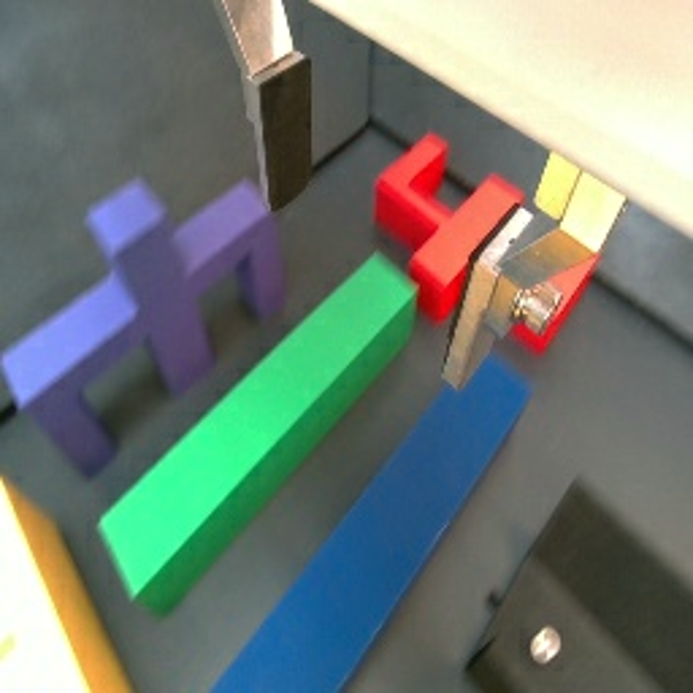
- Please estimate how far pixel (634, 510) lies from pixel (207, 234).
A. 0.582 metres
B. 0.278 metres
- B
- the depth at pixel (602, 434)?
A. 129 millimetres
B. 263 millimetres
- B
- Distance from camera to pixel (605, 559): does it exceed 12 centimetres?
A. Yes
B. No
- A
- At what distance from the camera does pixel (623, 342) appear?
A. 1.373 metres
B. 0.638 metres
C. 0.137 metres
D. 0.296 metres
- D
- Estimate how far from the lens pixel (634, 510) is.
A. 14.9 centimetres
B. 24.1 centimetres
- B
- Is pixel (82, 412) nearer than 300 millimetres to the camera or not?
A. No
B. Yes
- B
